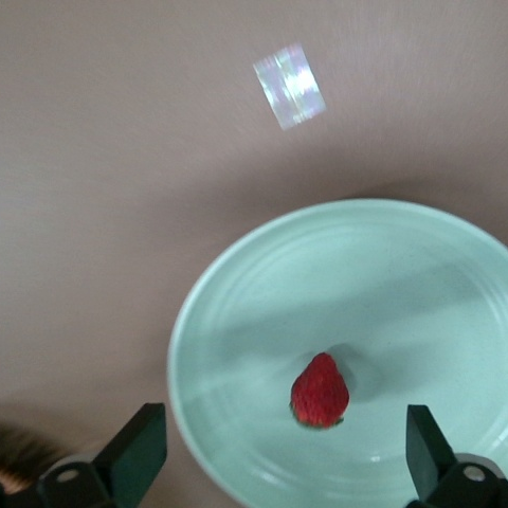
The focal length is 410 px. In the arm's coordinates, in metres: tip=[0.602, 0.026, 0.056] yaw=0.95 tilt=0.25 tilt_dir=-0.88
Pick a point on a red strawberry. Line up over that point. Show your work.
Red strawberry: pixel (321, 397)
Where the gripper would land: (300, 340)
Gap right in the picture ~ 0.012 m
Gap up in the picture ~ -0.018 m
Picture right, in the arm's axes = (cos(yaw), sin(yaw)) = (cos(0.95), sin(0.95)) = (0.582, 0.813)
Picture up, in the arm's axes = (-sin(yaw), cos(yaw)) = (-0.813, 0.582)
Move = gap right * picture right + gap up * picture up = 0.012 * (0.582, 0.813) + (-0.018) * (-0.813, 0.582) = (0.022, -0.001) m
New position = tip + move = (0.602, 0.026) + (0.022, -0.001) = (0.624, 0.025) m
Distance to move = sqrt(0.022**2 + (-0.001)**2) = 0.022 m
Lined up already (within 0.02 m)? 0.022 >= 0.02, so no
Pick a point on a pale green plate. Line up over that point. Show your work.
Pale green plate: pixel (431, 316)
Where the gripper would land: (300, 340)
Gap right in the picture ~ 0.067 m
Gap up in the picture ~ 0.015 m
Picture right, in the arm's axes = (cos(yaw), sin(yaw)) = (cos(0.95), sin(0.95)) = (0.582, 0.813)
Picture up, in the arm's axes = (-sin(yaw), cos(yaw)) = (-0.813, 0.582)
Move = gap right * picture right + gap up * picture up = 0.067 * (0.582, 0.813) + 0.015 * (-0.813, 0.582) = (0.027, 0.063) m
New position = tip + move = (0.602, 0.026) + (0.027, 0.063) = (0.629, 0.089) m
Distance to move = sqrt(0.027**2 + 0.063**2) = 0.069 m
Lined up already (within 0.02 m)? 0.069 >= 0.02, so no
